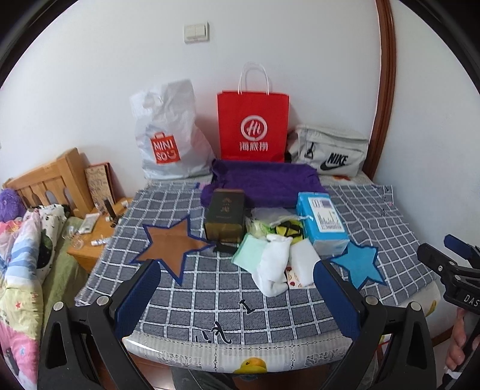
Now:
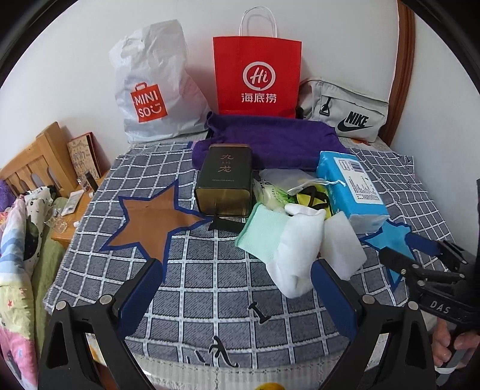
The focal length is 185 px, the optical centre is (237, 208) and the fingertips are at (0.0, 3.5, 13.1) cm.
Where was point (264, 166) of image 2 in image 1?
[254, 205]
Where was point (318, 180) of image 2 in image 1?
[292, 216]
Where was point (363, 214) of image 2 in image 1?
[325, 240]
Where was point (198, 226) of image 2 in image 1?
[205, 249]
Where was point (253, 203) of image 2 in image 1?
[244, 233]
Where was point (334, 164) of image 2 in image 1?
[308, 203]
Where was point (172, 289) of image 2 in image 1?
[186, 290]
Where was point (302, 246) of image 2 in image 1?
[275, 261]
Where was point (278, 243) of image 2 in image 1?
[260, 260]
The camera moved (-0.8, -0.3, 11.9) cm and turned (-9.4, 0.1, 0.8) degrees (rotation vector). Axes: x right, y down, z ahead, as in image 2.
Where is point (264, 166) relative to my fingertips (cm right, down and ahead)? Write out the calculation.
Same point in image 1: (254, 205)
Lens distortion: small
With the camera's turn undone = (254, 205) rotated by (9.4, -0.1, -0.8) degrees = (254, 174)
Disparity in x = 254 - 264 = -10 px
Pixels from centre = 254 - 237 = 17 px
Depth = (focal length · move right - pixels from centre · move ahead) / disparity = (185 · (-0.8) - 17 · 11.9) / (-10) = (-148 - 202.3) / (-10) = -350.3 / (-10) = 35.0 cm
Right of the camera ≈ 5.2 cm
Down from the camera ≈ -8.2 cm
From the fingertips = (right, down, depth) - fingertips = (5.2, -8.2, 35.0) - (0.0, 3.5, 13.1) = (5.2, -11.7, 21.9) cm
Is that point where the fingertips would close? no
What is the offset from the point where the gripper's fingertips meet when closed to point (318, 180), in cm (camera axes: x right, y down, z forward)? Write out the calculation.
Same point in image 1: (292, 216)
Lens distortion: too large to triangulate
Estimated depth ≈ 27.6 cm
Right of the camera ≈ 13.1 cm
Down from the camera ≈ -4.5 cm
From the fingertips = (right, down, depth) - fingertips = (13.1, -4.5, 27.6) - (0.0, 3.5, 13.1) = (13.1, -8.0, 14.5) cm
Is that point where the fingertips would close? no
